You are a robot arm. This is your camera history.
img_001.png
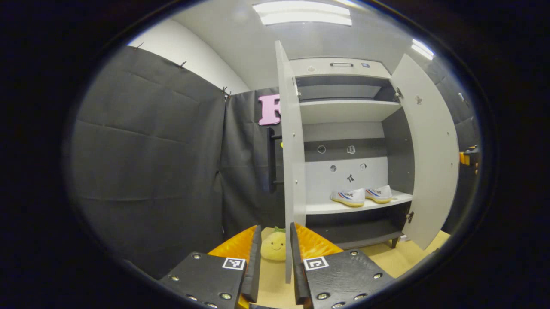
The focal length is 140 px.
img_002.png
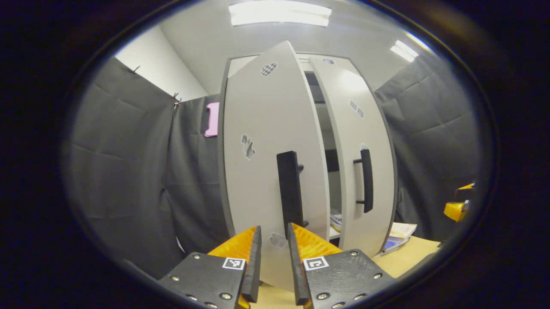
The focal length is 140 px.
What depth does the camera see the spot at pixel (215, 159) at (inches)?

36.2 inches

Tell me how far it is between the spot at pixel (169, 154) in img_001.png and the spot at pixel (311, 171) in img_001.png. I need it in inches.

34.0 inches

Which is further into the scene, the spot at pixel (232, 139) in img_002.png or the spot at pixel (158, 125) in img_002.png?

the spot at pixel (158, 125) in img_002.png

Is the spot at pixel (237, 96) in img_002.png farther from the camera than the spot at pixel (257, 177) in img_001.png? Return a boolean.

false

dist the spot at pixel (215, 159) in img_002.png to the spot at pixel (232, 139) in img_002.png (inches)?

24.9 inches

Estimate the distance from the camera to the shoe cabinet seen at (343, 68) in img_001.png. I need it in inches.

17.9 inches

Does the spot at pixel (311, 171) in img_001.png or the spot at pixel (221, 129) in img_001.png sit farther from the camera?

the spot at pixel (221, 129) in img_001.png

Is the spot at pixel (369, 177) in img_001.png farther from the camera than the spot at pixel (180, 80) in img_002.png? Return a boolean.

false

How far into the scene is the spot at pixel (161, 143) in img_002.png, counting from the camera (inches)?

31.3 inches

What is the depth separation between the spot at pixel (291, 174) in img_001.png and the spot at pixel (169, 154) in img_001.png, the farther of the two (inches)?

17.0 inches

